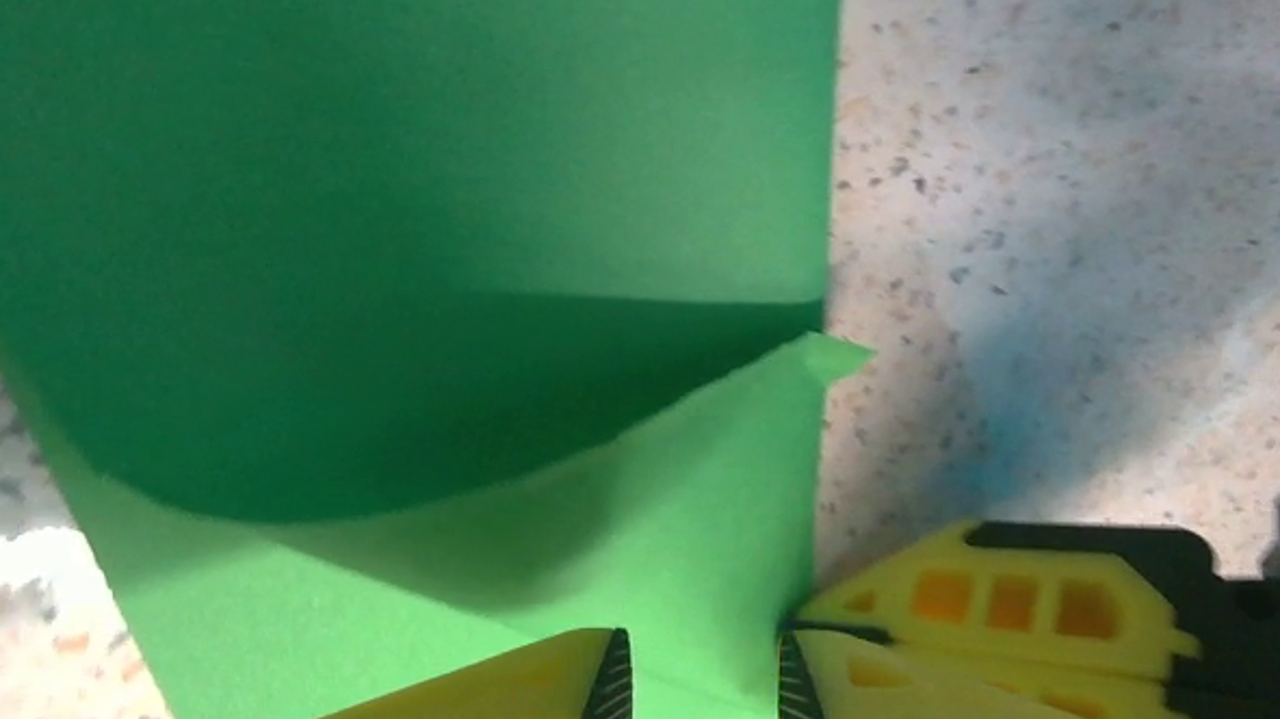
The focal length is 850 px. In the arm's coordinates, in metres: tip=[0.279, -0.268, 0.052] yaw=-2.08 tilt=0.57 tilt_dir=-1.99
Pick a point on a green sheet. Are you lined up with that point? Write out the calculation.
Green sheet: at (416, 150)
Spot straight below the gripper: (566, 508)
Gap right in the image: about -0.014 m
Gap up in the image: about 0.053 m
Image right, in the arm's axes = (cos(yaw), sin(yaw)) = (cos(-2.08), sin(-2.08)) = (-0.487, -0.873)
Image up, in the arm's axes = (-sin(yaw), cos(yaw)) = (0.873, -0.487)
Move = gap right * image right + gap up * image up = -0.014 * (-0.487, -0.873) + 0.053 * (0.873, -0.487) = (0.053, -0.014) m
Target = tip + move = (0.279, -0.268) + (0.053, -0.014) = (0.332, -0.282) m
Distance to move = sqrt(0.053^2 + (-0.014)^2) = 0.055 m
Lined up (within 0.02 m)? 0.055 >= 0.02, so no
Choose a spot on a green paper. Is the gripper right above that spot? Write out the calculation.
Green paper: at (306, 620)
Spot straight below the gripper: (566, 508)
Gap right in the image: about -0.036 m
Gap up in the image: about -0.005 m
Image right, in the arm's axes = (cos(yaw), sin(yaw)) = (cos(-2.08), sin(-2.08)) = (-0.487, -0.873)
Image up, in the arm's axes = (-sin(yaw), cos(yaw)) = (0.873, -0.487)
Move = gap right * image right + gap up * image up = -0.036 * (-0.487, -0.873) + (-0.005) * (0.873, -0.487) = (0.013, 0.034) m
Target = tip + move = (0.279, -0.268) + (0.013, 0.034) = (0.292, -0.234) m
Distance to move = sqrt(0.013^2 + 0.034^2) = 0.036 m
Lined up (within 0.02 m)? 0.036 >= 0.02, so no
